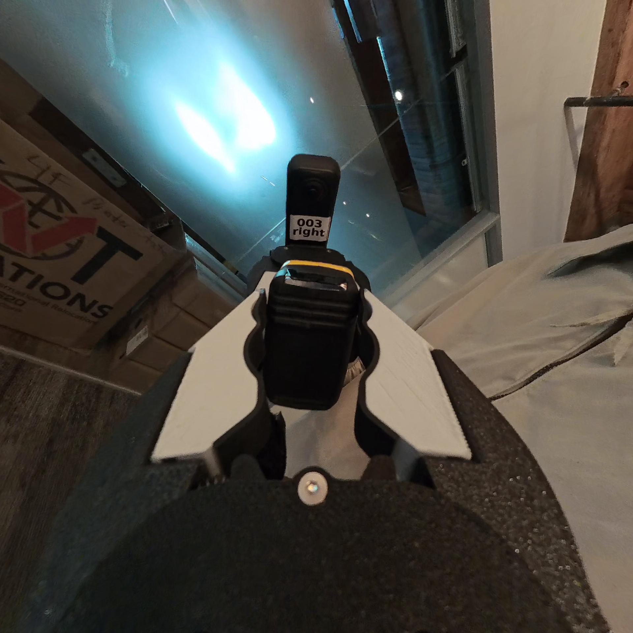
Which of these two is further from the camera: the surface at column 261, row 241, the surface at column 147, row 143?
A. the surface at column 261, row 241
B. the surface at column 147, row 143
A. the surface at column 261, row 241

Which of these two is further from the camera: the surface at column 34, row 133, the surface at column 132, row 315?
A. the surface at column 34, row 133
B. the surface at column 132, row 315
B. the surface at column 132, row 315

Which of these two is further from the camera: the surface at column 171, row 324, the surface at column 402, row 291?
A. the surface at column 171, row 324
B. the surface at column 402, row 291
B. the surface at column 402, row 291

